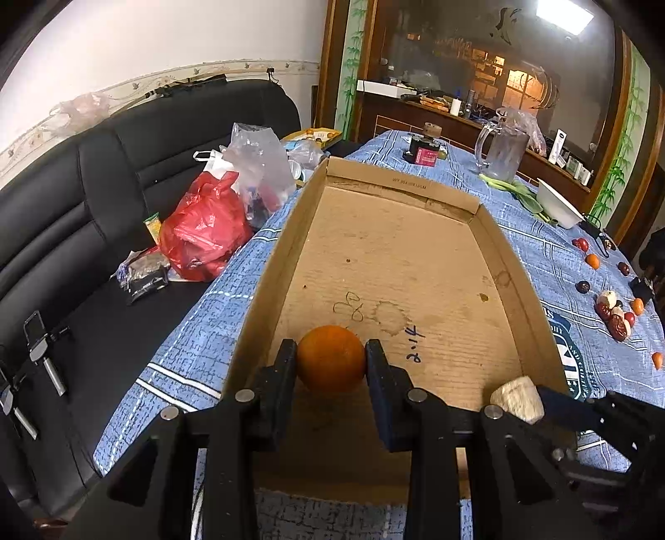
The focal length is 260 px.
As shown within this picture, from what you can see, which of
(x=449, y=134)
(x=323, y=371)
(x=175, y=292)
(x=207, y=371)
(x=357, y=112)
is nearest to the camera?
(x=323, y=371)

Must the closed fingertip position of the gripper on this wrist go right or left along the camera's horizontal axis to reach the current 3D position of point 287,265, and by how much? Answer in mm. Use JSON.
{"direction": "left", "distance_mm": 29}

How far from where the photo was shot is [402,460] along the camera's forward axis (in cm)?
10.5

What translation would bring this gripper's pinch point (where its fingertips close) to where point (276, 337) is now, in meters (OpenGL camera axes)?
(-0.032, 0.001, -0.016)

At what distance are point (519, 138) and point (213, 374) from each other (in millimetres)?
618

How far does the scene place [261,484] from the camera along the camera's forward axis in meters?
0.09

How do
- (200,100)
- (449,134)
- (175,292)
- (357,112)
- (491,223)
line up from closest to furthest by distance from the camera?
1. (491,223)
2. (175,292)
3. (200,100)
4. (449,134)
5. (357,112)

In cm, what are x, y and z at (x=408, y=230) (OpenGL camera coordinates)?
(8.0, 5.1, -25.4)

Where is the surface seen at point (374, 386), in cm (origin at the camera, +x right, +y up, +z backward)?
(1.6, -4.1, -9.1)

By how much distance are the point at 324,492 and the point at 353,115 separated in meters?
1.42

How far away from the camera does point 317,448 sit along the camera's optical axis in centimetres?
10.6

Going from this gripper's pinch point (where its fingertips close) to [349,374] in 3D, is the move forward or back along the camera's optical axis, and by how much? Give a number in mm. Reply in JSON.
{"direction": "back", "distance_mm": 27}

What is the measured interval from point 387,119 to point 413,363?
121.6cm

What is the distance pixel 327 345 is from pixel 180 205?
540 millimetres

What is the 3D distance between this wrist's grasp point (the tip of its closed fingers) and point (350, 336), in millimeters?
22

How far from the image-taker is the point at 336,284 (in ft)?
0.61

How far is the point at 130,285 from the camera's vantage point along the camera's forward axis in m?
0.53

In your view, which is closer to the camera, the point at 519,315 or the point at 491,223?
the point at 519,315

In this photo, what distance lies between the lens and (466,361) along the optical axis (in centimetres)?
15.2

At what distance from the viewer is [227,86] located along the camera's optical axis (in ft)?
2.58

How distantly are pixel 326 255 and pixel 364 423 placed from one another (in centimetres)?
13.0

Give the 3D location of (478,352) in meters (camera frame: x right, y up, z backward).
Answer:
(0.106, -0.052, -0.157)

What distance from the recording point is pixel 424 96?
0.95 metres

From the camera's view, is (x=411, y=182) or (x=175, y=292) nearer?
(x=411, y=182)

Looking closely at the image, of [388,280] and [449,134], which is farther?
[449,134]

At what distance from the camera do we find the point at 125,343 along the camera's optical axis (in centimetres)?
44.0

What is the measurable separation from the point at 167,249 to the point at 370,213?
0.47 meters
